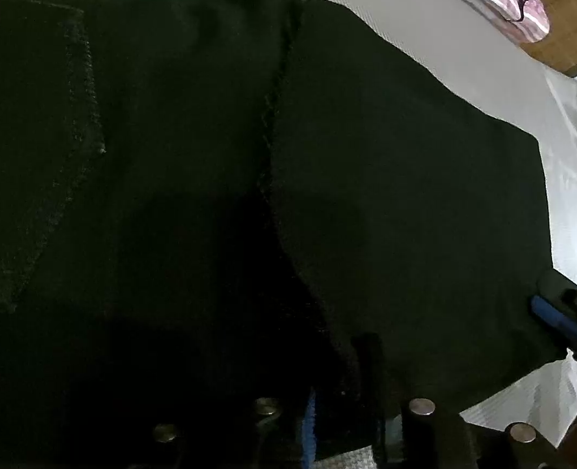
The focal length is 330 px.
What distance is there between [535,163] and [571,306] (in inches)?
6.58

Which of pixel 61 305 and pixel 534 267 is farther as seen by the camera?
pixel 534 267

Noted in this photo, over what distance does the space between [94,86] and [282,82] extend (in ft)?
0.254

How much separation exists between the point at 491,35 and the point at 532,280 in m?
0.405

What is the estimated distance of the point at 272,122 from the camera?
129 mm

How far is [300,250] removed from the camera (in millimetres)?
121

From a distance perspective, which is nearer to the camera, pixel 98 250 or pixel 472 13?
pixel 98 250

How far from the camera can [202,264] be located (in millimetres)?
110

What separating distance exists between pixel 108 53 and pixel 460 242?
19.5cm

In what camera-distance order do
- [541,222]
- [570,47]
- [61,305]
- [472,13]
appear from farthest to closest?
[570,47] > [472,13] > [541,222] > [61,305]

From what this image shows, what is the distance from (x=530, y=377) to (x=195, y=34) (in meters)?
0.306

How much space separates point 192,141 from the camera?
0.119 metres

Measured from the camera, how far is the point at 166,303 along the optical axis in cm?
10.3

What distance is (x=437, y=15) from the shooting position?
0.964 ft

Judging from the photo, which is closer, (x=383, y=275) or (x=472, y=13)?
(x=383, y=275)

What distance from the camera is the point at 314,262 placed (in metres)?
0.123

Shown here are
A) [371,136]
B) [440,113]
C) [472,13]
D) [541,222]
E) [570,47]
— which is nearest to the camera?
[371,136]

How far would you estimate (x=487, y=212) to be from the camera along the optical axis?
0.613 ft

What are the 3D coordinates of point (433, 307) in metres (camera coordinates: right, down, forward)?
(0.069, 0.035, 0.147)

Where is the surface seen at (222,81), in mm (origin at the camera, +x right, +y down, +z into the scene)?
(-29, -63, 126)

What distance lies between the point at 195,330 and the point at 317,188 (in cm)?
7.1

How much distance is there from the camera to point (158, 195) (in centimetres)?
11.0

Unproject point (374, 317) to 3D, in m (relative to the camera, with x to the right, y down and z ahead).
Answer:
(0.035, 0.034, 0.129)
